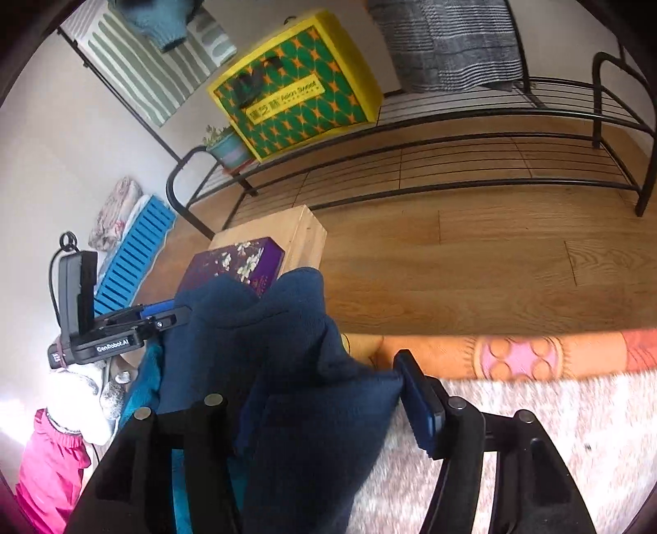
**depth from camera for the spot at <499, 149>
I need it in inches. Leave out the unit.**
20.5

**Check whether the distance from the camera to the spot at <509, 180> is below 30 inches. Write 1 for yes and 0 for no.**
1

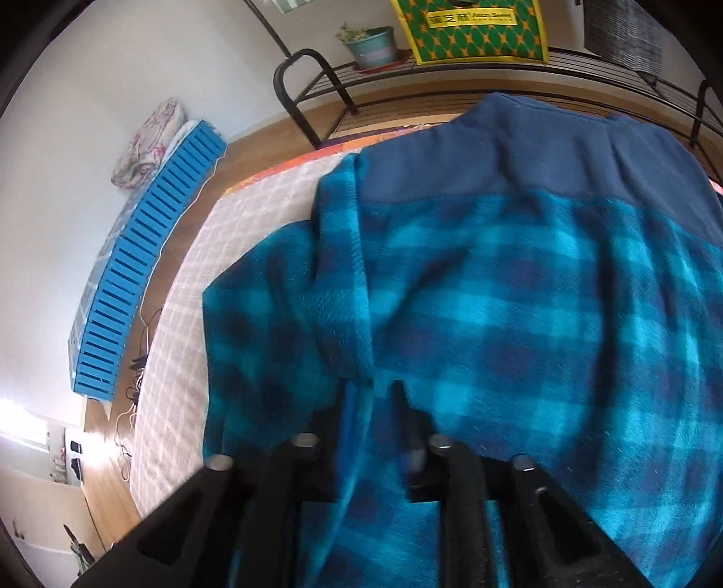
**depth from camera for the spot at <300, 202>
I need it in inches. Leave out the unit.**
11.2

**Check whether the distance from the camera to the spot at <402, 338> is below 8.3 inches. Write 1 for yes and 0 for no.**
1

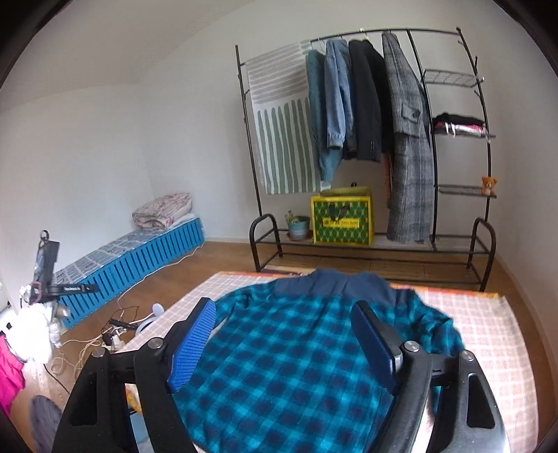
**depth from camera for the spot at <377, 314>
I need it in inches. Leave out the unit.**
19.5

**Check whether the distance from the camera to the spot at <413, 180> is below 17 inches. Write 1 for yes and 0 for no.**
0

